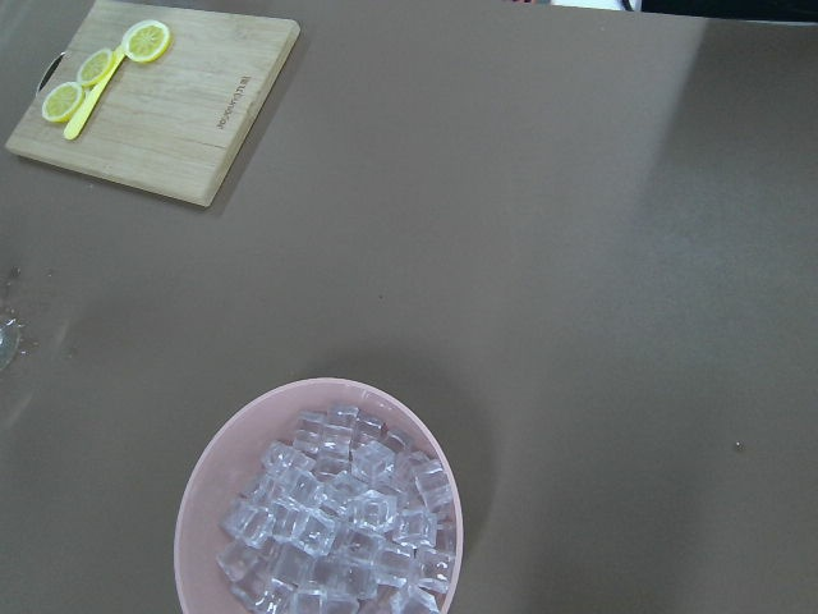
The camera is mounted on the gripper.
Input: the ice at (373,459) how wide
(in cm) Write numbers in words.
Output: Three centimetres
